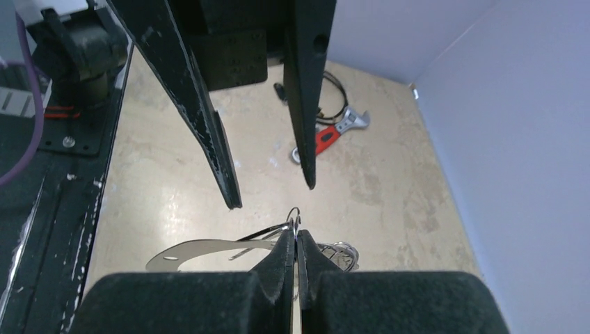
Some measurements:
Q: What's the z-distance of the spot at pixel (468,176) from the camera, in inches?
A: Roughly 28.6 inches from the viewpoint.
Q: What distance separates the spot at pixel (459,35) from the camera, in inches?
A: I'd say 31.1 inches.
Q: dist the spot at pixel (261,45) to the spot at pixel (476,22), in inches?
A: Around 32.5 inches.
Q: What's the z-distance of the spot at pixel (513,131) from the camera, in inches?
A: The depth is 25.5 inches.
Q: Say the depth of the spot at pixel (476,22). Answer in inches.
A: 29.8 inches from the camera.
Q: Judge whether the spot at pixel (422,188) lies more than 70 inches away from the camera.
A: nope
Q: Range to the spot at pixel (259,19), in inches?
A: 5.5 inches, roughly.
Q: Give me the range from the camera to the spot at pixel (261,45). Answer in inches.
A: I'd say 5.9 inches.
